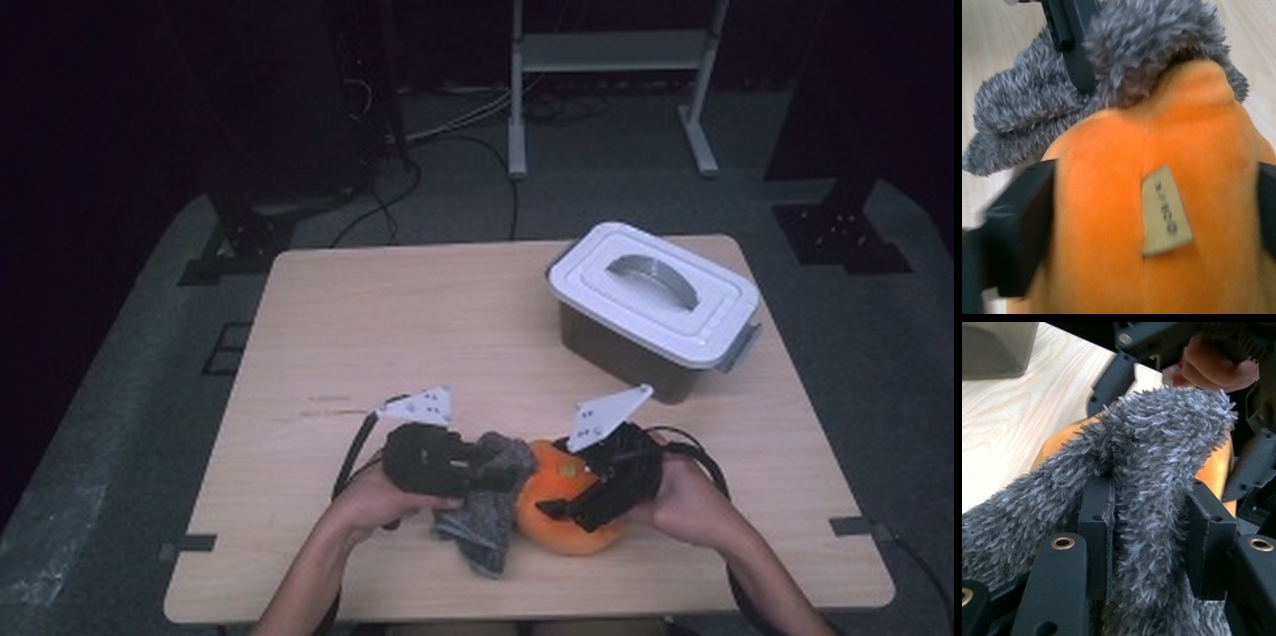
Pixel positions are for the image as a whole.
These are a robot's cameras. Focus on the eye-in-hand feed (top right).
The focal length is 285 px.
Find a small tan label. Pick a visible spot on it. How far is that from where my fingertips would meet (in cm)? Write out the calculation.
Where the fingertips would meet: at (1147, 179), depth: about 11.2 cm
Small tan label: at (1165, 211), depth: about 7.3 cm
Ahead = object depth - fingertip depth = 7.3 - 11.2 = -3.9 cm
Right of the fingertips: about 0.1 cm
Down from the fingertips: about 0.5 cm
Distance = sqrt(ahead^2 + right^2 + down^2) = sqrt((-3.9)^2 + 0.1^2 + 0.5^2) = 3.9 cm
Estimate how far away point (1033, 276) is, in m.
0.071
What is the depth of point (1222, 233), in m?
0.075
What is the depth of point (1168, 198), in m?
0.074
